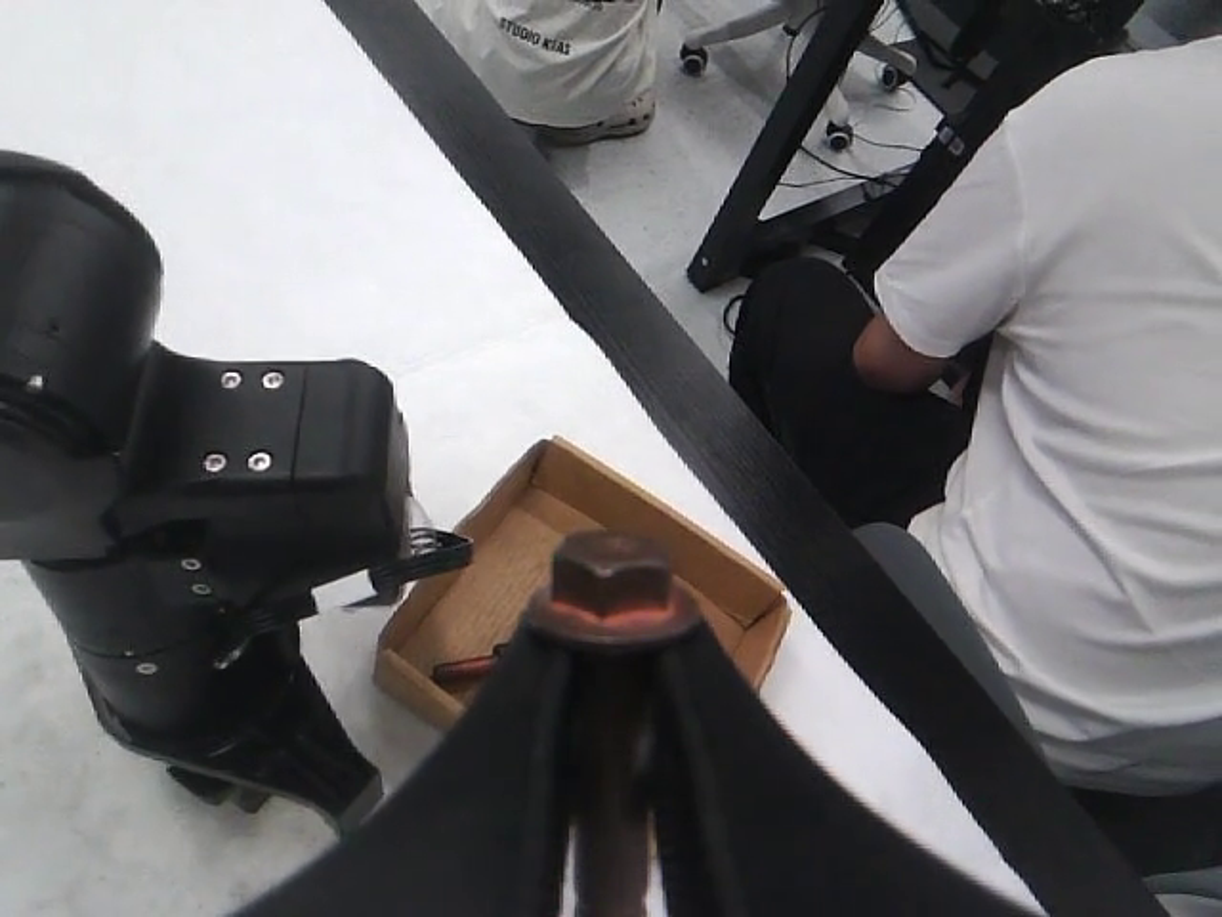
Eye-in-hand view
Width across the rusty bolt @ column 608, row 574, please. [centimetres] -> 1.4 centimetres.
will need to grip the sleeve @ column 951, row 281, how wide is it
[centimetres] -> 9.2 centimetres.
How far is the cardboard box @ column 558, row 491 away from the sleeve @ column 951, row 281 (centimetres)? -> 35.4 centimetres.
